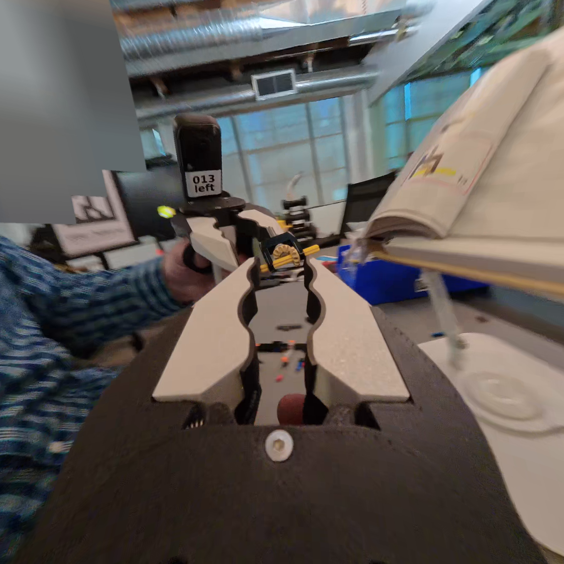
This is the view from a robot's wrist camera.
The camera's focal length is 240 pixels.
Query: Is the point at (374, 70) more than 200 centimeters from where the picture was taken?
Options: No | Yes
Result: Yes
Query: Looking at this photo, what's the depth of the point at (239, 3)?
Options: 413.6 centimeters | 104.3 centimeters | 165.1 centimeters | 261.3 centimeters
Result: 261.3 centimeters
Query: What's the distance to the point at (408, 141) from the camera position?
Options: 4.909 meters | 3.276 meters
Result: 4.909 meters
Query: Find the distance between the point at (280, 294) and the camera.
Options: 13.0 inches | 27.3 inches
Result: 27.3 inches
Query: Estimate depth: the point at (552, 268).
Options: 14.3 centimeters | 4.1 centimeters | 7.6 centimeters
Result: 14.3 centimeters
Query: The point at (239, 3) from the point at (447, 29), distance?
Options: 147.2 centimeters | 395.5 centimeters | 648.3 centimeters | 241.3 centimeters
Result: 241.3 centimeters
